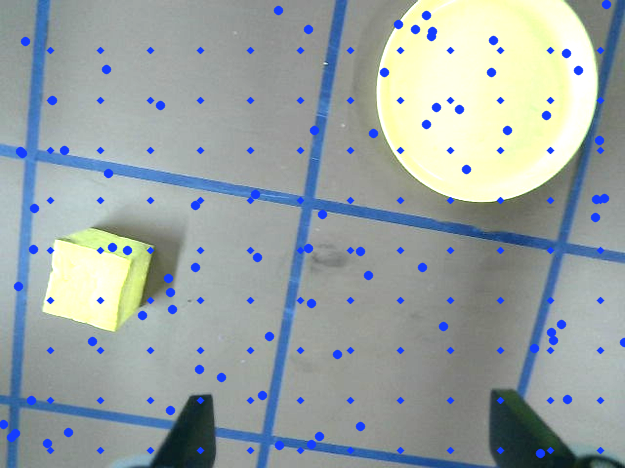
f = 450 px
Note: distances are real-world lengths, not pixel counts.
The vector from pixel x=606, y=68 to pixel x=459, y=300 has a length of 24 cm.
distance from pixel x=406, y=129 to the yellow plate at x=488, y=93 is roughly 8 cm
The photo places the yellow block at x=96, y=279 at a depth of 35 cm.
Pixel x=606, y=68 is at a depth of 39 cm.
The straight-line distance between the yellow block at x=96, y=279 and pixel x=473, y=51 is 36 cm.
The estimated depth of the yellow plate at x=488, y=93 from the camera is 39 cm.
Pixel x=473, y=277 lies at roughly 42 cm from the camera.
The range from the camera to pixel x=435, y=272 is 42 cm.
